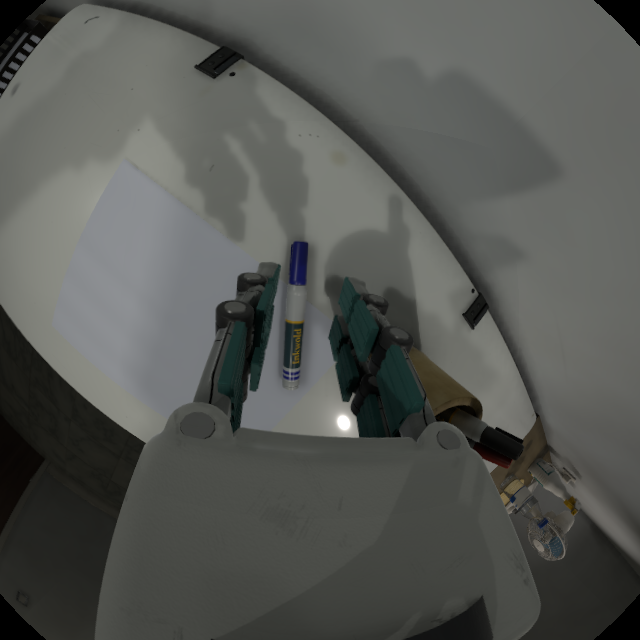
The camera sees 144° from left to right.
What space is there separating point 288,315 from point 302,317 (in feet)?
0.041

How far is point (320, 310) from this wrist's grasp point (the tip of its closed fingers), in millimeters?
90

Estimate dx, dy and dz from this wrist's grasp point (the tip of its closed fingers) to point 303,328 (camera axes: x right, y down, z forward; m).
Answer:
(-0.007, 0.008, 0.079)

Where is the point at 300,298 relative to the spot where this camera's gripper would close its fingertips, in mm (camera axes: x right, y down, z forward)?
(-9, -17, 65)

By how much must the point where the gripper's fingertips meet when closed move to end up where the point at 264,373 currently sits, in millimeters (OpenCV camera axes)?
(-48, 55, 99)

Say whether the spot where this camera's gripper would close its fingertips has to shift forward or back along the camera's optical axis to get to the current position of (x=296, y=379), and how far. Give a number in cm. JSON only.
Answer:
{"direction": "forward", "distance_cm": 8.9}

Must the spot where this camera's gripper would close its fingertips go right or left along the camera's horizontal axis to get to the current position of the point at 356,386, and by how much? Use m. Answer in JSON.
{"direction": "right", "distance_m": 0.027}

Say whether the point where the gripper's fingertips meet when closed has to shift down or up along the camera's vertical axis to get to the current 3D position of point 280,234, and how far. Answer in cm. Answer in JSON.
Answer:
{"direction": "up", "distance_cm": 7.3}

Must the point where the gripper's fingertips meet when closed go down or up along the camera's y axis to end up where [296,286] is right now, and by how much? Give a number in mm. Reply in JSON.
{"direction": "up", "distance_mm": 27}

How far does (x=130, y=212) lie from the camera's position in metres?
0.174

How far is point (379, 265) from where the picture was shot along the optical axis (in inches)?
9.23

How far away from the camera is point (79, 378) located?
0.207 metres

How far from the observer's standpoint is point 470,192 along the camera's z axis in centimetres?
15.8

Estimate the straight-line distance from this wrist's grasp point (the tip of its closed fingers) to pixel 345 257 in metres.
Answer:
0.101

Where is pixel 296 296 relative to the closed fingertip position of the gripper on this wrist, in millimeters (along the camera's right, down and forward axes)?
(-12, -19, 63)

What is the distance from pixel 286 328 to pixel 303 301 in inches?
1.14

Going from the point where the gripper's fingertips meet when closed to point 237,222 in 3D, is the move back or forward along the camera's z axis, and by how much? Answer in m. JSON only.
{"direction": "forward", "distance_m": 0.050}

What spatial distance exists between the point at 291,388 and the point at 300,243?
135 millimetres

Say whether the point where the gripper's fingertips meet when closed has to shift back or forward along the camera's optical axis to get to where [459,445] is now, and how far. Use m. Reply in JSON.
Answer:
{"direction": "back", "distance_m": 0.094}

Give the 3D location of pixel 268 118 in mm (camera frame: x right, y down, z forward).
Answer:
(-46, -179, 172)
